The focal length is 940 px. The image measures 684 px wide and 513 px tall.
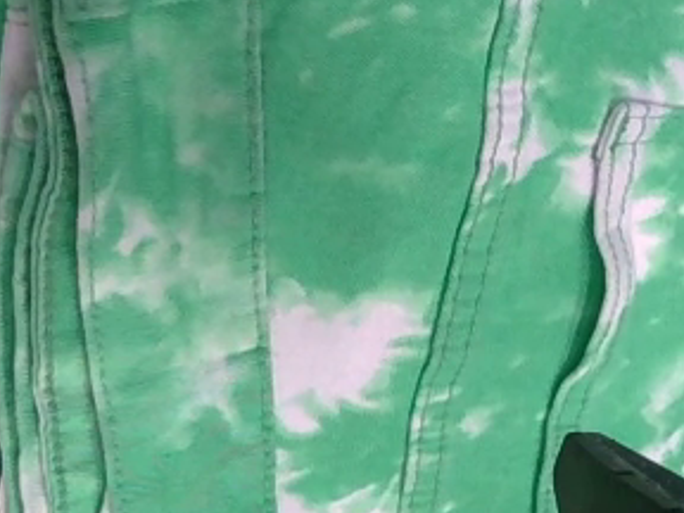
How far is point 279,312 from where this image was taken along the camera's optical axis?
0.682 feet

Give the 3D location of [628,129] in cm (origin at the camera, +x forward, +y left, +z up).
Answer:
(21.9, -6.5, 2.9)

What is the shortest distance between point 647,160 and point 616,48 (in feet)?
0.097

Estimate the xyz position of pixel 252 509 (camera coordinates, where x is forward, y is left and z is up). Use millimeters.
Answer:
(222, 22, -61)

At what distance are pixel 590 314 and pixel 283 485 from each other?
0.089 meters

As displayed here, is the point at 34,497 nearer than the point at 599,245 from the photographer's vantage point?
Yes

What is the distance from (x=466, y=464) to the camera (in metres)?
0.244

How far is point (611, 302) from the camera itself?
233 mm

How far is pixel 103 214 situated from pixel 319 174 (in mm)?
45

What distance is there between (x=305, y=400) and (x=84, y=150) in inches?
3.17

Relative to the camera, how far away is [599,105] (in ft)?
0.706

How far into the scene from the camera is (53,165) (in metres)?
0.175

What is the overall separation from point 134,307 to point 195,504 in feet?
0.171

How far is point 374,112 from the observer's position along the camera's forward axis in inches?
7.69

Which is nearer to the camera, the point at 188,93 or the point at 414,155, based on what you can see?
the point at 188,93

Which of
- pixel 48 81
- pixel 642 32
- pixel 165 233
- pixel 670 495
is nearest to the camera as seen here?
pixel 670 495

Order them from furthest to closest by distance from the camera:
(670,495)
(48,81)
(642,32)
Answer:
(642,32)
(48,81)
(670,495)

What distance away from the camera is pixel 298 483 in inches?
8.88

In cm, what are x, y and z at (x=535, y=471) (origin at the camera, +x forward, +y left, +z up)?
(25.5, -5.3, -5.9)

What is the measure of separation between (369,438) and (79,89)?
0.111 m

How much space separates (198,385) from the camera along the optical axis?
20.7 cm

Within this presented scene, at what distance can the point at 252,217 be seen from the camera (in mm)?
196

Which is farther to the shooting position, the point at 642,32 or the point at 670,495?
the point at 642,32
